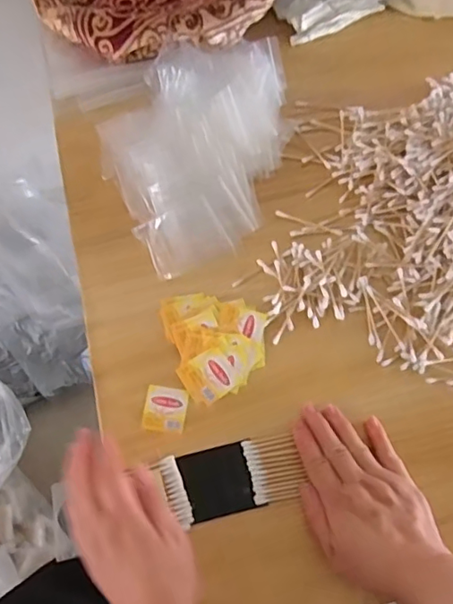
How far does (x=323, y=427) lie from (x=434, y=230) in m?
0.228

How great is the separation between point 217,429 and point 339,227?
0.252 m

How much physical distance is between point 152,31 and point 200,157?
0.482 feet

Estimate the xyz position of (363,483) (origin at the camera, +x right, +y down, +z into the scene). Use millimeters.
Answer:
(115, 156, 470)

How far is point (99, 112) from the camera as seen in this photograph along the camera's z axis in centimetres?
63.9

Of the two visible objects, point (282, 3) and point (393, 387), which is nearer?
point (393, 387)

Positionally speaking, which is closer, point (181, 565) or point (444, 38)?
point (181, 565)

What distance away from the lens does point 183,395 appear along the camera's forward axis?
1.717 ft

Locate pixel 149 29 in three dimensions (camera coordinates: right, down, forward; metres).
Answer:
(-0.085, -0.288, 0.628)

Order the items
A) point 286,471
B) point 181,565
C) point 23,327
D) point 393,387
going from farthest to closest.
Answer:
point 23,327 → point 393,387 → point 286,471 → point 181,565

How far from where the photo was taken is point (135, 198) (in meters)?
0.592

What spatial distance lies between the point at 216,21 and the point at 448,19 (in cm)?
28.3

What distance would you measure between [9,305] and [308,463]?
0.665m

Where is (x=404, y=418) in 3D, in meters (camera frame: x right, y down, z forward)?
(0.171, 0.115, 0.544)

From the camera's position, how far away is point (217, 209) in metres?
0.601

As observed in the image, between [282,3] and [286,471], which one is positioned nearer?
[286,471]

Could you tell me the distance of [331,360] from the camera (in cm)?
55.3

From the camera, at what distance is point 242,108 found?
0.634m

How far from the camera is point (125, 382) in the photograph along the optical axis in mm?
523

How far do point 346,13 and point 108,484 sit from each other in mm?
605

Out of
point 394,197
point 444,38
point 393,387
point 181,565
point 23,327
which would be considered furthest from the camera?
point 23,327

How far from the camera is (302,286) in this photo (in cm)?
56.8

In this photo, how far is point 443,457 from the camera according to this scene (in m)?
0.535
